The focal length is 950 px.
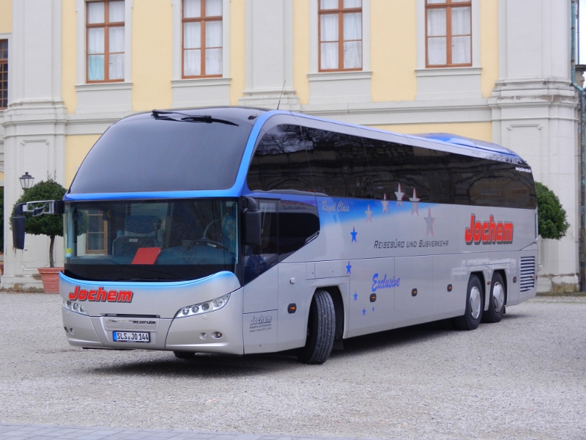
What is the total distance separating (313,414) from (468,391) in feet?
6.96

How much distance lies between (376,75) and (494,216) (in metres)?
9.94

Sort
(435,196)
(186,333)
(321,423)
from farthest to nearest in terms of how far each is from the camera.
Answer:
(435,196) > (186,333) > (321,423)

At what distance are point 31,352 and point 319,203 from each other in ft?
15.5

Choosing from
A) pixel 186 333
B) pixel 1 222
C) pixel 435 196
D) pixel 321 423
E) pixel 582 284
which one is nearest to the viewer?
pixel 321 423

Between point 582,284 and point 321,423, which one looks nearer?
point 321,423

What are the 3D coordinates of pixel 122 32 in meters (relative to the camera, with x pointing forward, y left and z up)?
(28.27, 5.08, 5.58)

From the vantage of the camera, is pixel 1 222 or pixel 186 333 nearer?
pixel 186 333

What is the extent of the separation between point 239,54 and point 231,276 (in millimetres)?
17714

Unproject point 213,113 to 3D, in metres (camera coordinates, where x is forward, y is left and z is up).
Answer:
(11.18, 0.94, 1.26)

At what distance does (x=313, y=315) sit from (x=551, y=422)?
432 cm

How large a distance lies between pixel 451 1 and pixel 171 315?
18198mm

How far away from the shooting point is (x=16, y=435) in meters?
7.10

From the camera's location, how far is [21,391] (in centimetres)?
949

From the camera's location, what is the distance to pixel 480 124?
1009 inches

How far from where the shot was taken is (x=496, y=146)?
61.6 ft

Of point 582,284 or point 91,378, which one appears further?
point 582,284

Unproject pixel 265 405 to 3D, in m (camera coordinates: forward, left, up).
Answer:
(8.62, 0.25, -1.69)

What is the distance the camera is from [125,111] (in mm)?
27859

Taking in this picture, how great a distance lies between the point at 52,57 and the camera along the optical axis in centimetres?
2833

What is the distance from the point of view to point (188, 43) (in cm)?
2767

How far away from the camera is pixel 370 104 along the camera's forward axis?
26.2 metres

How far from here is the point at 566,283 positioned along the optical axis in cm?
2509
